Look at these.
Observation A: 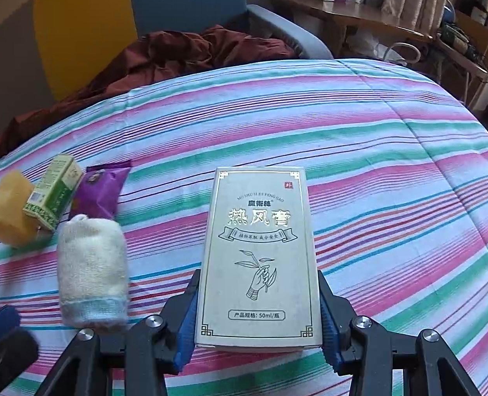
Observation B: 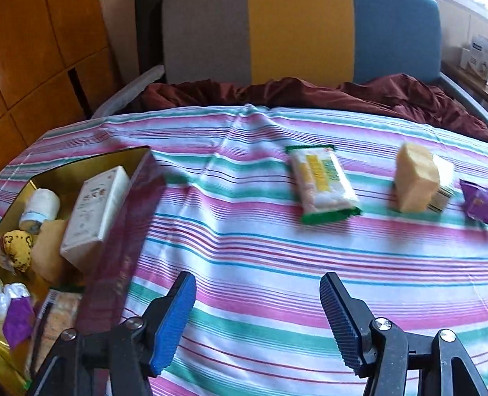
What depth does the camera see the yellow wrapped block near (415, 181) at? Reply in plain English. The yellow wrapped block near (415, 181) has a depth from the camera of 179 mm.
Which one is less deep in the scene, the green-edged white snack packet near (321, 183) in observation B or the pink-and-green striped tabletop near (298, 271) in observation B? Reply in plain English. Of the green-edged white snack packet near (321, 183) in observation B and the pink-and-green striped tabletop near (298, 271) in observation B, the camera is closer to the pink-and-green striped tabletop.
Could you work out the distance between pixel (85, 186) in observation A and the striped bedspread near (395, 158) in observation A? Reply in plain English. Measured in 3D, the distance from pixel (85, 186) in observation A to the striped bedspread near (395, 158) in observation A is 286 mm.
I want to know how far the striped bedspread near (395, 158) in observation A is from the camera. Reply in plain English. The striped bedspread near (395, 158) in observation A is at a depth of 206 mm.
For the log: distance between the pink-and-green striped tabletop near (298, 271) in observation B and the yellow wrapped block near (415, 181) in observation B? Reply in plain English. The Euclidean distance from the pink-and-green striped tabletop near (298, 271) in observation B to the yellow wrapped block near (415, 181) in observation B measures 136 mm.
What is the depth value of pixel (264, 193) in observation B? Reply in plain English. The camera is separated from pixel (264, 193) in observation B by 242 mm.
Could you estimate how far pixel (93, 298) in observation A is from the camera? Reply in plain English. The camera is separated from pixel (93, 298) in observation A by 107 mm.
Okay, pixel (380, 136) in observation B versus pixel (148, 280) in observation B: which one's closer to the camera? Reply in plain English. Between pixel (380, 136) in observation B and pixel (148, 280) in observation B, the lens is nearest to pixel (148, 280) in observation B.
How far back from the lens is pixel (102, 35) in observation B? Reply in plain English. In camera coordinates, pixel (102, 35) in observation B has a depth of 953 mm.
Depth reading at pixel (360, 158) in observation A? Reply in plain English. Looking through the camera, pixel (360, 158) in observation A is about 206 mm away.
